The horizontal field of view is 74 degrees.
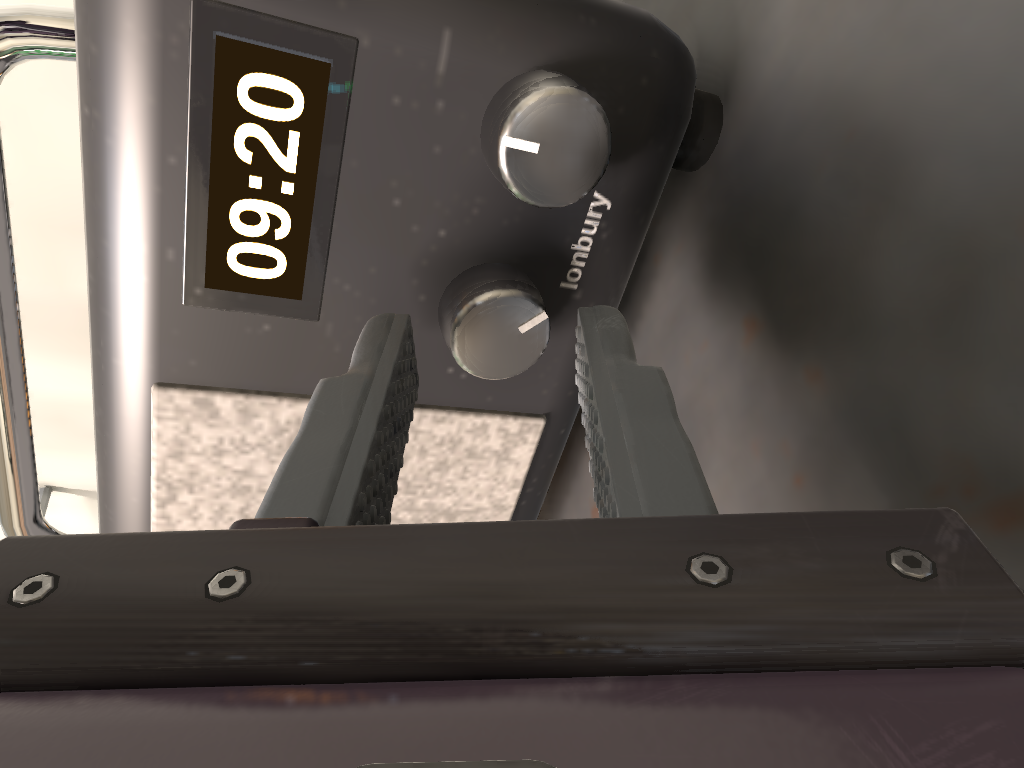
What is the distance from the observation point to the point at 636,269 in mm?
221

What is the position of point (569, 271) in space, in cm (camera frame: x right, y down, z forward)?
(1.5, -3.0, 18.1)

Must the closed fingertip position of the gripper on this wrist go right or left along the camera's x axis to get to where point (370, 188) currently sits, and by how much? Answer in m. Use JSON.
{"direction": "left", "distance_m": 0.029}

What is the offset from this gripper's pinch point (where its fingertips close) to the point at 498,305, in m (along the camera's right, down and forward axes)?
(0.001, -0.010, 0.000)

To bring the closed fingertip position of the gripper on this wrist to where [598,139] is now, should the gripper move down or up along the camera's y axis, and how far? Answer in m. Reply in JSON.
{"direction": "up", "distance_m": 0.044}

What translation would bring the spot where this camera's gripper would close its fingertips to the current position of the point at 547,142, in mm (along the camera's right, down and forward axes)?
(11, -43, -19)

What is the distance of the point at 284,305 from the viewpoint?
0.17m

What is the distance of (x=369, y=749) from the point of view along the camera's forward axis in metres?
0.06

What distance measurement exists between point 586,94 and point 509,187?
0.082 ft

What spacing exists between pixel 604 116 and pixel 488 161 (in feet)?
0.09

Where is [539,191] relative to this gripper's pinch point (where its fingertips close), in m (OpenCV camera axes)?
(0.010, -0.034, -0.013)

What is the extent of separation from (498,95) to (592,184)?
2.8 cm

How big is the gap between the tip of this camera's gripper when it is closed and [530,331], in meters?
0.01

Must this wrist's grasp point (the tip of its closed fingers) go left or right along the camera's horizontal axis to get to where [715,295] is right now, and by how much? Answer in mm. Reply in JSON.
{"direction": "right", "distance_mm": 58}

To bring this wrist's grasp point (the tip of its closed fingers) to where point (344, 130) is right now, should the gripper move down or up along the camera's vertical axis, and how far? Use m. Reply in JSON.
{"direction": "up", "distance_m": 0.046}

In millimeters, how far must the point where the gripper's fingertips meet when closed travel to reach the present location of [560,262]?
33

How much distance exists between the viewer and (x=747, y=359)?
0.546 ft

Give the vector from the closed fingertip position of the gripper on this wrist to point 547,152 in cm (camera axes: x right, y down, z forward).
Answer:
(1.2, -4.1, -1.7)

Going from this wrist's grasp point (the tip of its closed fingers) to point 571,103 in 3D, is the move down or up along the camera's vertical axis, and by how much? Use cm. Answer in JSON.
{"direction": "up", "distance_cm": 5.0}

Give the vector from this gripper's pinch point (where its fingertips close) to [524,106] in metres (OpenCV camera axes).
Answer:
(0.006, -0.048, -0.024)
